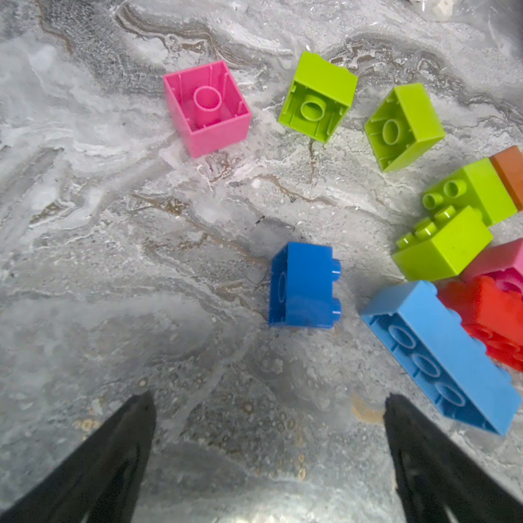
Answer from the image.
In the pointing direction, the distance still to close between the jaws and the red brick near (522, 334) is 0.04 m.
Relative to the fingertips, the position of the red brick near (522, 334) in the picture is higher.
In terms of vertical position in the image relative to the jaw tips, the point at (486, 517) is further down.
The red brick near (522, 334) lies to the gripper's right.
